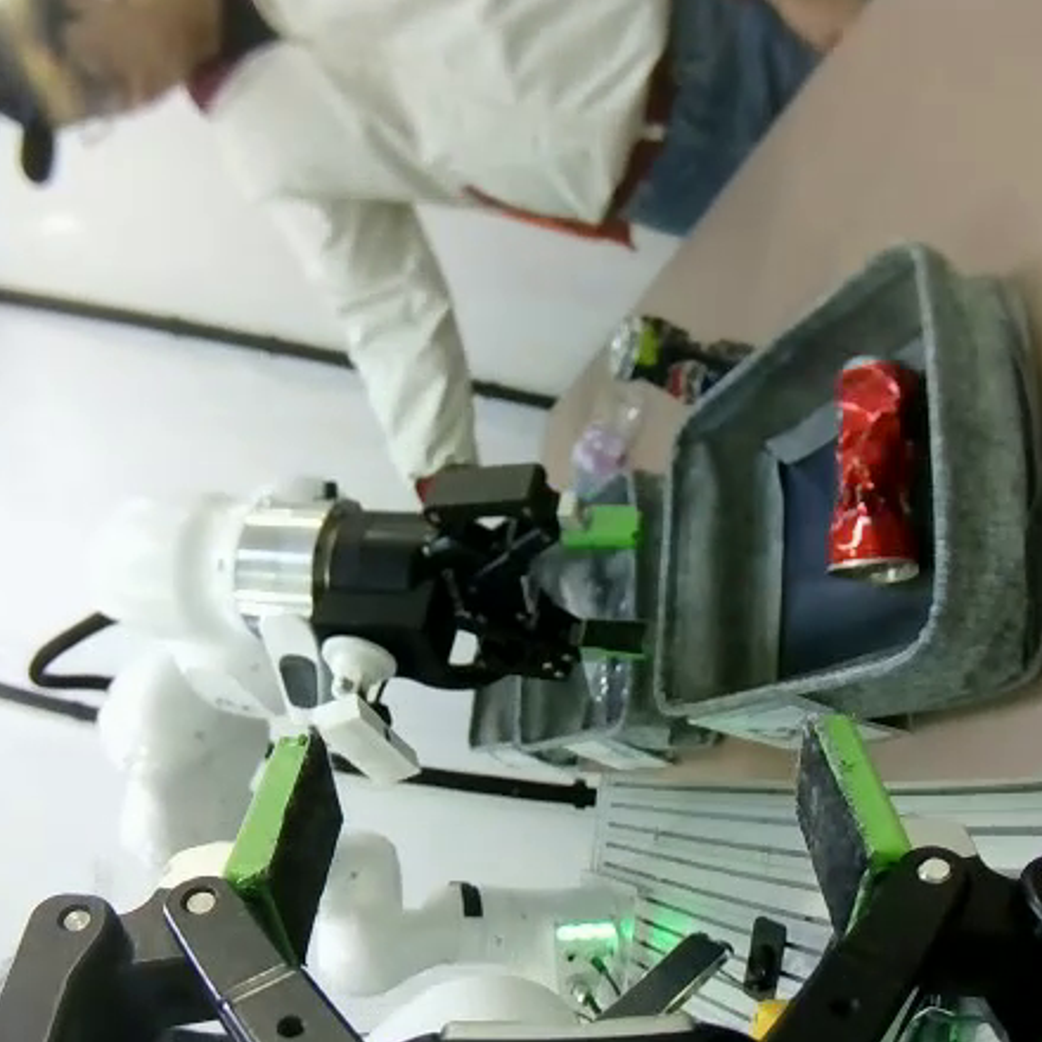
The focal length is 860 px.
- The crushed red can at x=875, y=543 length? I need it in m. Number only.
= 0.120
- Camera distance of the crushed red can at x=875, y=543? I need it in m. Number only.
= 0.420
